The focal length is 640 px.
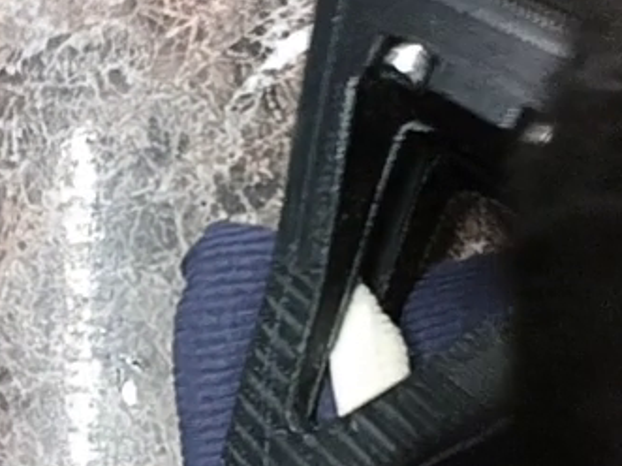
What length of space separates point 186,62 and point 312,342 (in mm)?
92

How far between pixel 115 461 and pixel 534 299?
9.2cm

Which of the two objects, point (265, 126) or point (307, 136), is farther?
point (265, 126)

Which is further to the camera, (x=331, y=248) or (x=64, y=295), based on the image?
(x=64, y=295)

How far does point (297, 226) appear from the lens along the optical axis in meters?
0.086

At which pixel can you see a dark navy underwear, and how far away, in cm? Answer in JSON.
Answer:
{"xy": [224, 322], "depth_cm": 9.9}

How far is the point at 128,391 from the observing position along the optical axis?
12.5cm

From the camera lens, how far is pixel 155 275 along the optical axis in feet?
0.439

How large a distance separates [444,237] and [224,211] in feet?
0.156

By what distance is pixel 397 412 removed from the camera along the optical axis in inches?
2.99

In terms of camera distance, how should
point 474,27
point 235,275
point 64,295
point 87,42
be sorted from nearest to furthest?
point 474,27 → point 235,275 → point 64,295 → point 87,42

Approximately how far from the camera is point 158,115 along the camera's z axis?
147 mm

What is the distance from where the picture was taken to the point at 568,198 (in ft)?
0.206

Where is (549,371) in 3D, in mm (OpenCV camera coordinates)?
(26, 14, 64)

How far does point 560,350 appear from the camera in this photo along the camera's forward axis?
0.064m

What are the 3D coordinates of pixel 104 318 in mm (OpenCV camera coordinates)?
(-43, 18, 130)

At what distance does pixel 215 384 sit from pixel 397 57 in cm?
5.4

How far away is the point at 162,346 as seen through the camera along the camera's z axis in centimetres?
12.9
